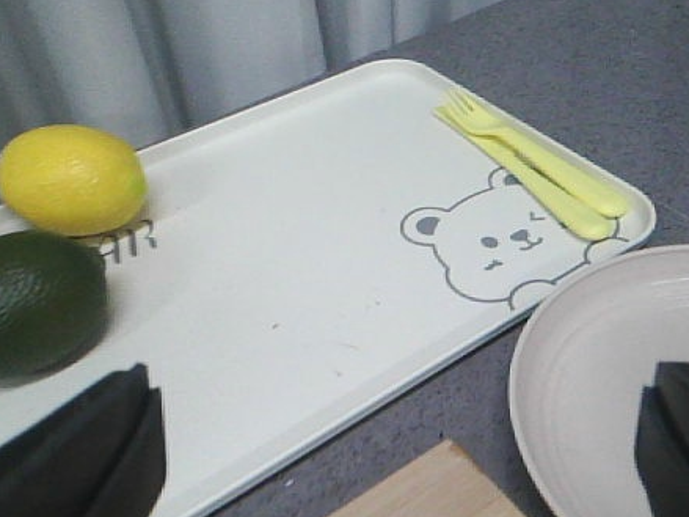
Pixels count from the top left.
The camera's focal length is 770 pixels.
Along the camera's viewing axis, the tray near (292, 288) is 42.2 cm out.
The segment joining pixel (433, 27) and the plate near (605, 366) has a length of 40.2 cm.
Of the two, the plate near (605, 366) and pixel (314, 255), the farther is pixel (314, 255).
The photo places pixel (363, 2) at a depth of 59.9 cm.
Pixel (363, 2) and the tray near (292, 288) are 28.3 cm apart.
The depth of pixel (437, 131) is 52.4 cm.
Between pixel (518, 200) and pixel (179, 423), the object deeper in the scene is pixel (518, 200).
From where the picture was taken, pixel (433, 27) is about 66.5 cm away.
